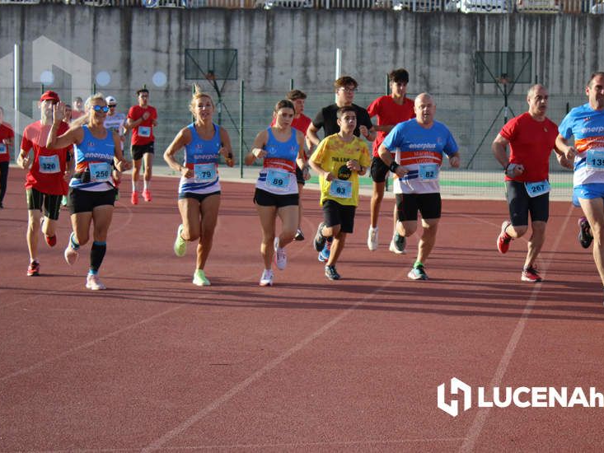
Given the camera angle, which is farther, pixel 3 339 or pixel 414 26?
pixel 414 26

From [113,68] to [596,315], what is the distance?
98.0 ft

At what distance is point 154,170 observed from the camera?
3266cm

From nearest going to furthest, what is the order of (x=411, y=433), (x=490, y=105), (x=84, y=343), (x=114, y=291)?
1. (x=411, y=433)
2. (x=84, y=343)
3. (x=114, y=291)
4. (x=490, y=105)

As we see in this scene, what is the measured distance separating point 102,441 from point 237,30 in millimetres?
32045

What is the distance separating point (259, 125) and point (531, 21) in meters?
10.5

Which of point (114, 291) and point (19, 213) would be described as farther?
point (19, 213)

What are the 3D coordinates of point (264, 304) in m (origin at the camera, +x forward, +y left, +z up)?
(9.35, 0.36, -0.74)

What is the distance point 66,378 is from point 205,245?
4.02 metres

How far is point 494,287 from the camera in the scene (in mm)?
10412

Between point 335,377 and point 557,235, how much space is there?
31.5 feet

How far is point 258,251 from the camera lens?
13.3m

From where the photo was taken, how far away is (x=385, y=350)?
7336 millimetres

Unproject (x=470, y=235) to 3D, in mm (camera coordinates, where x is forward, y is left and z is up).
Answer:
(15459, -2672, -137)

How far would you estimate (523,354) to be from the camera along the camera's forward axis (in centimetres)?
720

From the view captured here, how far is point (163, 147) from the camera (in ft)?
119

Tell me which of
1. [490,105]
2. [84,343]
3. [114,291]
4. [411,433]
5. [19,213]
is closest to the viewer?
[411,433]

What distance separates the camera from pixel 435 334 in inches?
313

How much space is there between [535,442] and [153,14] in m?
32.9

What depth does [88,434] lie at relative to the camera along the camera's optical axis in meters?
5.28

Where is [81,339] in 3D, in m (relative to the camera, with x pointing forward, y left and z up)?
(7.69, 1.73, -0.89)

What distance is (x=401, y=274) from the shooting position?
36.9 feet

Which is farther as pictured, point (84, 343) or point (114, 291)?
point (114, 291)
